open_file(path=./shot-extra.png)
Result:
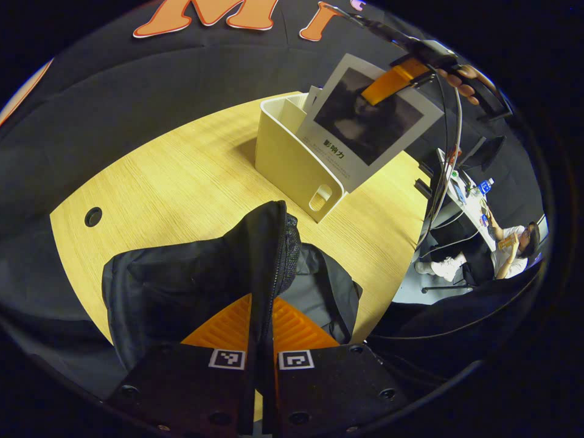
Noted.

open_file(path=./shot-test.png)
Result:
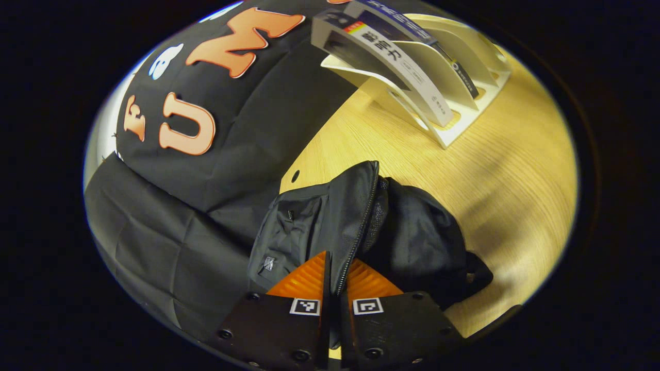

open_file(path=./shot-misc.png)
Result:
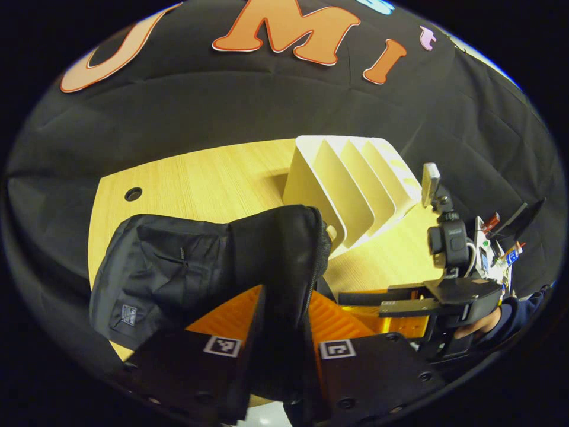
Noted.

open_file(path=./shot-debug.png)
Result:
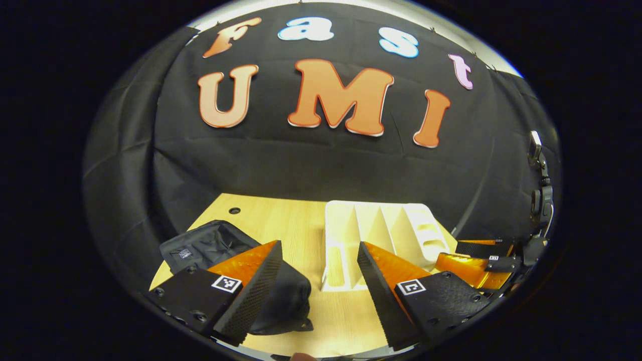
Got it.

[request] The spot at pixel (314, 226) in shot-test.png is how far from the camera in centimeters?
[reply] 27.6 centimetres
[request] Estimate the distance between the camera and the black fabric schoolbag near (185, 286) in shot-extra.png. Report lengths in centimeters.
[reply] 24.5 centimetres
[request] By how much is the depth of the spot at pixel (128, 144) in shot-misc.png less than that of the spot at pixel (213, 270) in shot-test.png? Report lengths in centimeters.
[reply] 25.3 centimetres
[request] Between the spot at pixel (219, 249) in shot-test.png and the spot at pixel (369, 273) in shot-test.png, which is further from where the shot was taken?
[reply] The spot at pixel (219, 249) in shot-test.png
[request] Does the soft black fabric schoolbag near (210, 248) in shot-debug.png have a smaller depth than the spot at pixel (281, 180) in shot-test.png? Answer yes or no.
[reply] Yes
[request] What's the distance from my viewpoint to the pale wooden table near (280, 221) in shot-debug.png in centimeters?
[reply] 62.6 centimetres
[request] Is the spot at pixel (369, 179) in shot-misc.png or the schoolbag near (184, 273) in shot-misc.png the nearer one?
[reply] The schoolbag near (184, 273) in shot-misc.png
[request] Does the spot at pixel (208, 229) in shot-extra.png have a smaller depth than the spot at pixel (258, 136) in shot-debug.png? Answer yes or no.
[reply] Yes
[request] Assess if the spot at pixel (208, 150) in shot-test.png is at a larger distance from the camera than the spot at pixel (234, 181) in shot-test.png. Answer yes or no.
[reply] No
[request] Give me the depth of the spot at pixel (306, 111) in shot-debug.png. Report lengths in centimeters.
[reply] 55.8 centimetres
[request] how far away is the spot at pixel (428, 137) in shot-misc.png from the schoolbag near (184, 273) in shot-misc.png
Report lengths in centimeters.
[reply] 152.4 centimetres
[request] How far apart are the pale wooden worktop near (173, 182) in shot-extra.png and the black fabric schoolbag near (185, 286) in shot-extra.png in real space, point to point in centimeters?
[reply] 27.9 centimetres
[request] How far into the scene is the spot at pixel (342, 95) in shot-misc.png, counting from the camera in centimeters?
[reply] 55.3 centimetres
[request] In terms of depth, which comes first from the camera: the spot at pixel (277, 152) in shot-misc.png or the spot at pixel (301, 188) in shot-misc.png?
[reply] The spot at pixel (301, 188) in shot-misc.png
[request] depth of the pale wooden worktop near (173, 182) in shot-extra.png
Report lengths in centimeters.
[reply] 38.3 centimetres
